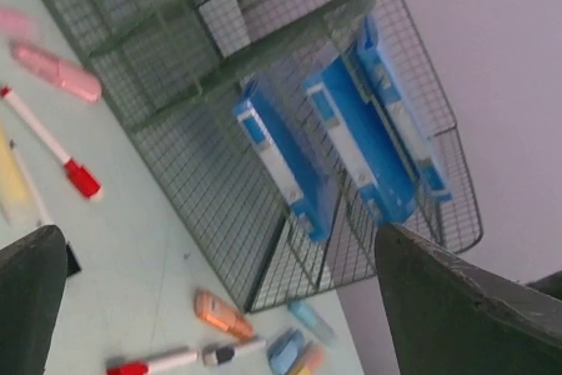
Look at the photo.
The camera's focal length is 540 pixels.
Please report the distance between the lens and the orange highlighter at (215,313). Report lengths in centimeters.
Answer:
About 50.1 centimetres.
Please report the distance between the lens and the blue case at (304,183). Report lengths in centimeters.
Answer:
About 52.4 centimetres.
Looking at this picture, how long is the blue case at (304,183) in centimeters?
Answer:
Around 16.4 centimetres long.
